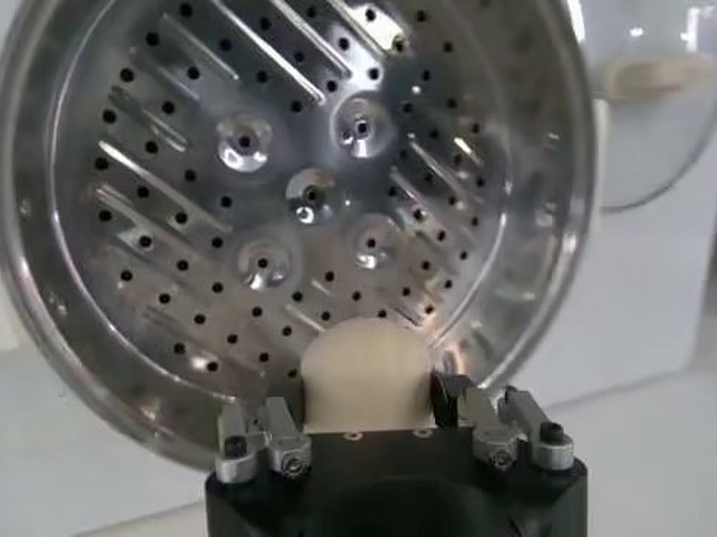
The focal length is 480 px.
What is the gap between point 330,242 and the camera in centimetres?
31.0

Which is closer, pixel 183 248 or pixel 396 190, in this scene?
pixel 183 248

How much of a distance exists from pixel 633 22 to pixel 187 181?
1.575 feet

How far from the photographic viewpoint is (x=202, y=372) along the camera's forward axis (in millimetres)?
302

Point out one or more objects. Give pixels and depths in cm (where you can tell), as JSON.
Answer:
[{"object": "empty basket", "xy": [285, 205], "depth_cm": 29.2}, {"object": "baozi", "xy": [367, 380]}]

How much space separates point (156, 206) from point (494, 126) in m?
0.219

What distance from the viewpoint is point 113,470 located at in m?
0.464

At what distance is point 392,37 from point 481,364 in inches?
8.14

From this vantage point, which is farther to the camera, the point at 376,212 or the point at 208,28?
the point at 376,212

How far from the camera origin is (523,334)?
297 mm

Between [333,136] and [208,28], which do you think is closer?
[208,28]

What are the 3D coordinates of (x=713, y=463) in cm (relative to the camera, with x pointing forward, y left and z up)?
(51.8, -38.1, -21.0)

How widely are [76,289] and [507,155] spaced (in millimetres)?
278

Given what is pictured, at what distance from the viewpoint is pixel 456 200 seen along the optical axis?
33.2 cm

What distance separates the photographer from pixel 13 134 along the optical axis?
7.15 inches

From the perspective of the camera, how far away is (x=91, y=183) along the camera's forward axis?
0.253 meters

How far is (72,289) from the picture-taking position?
0.254m

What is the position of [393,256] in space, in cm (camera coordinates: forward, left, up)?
(32.9, -2.3, 0.8)
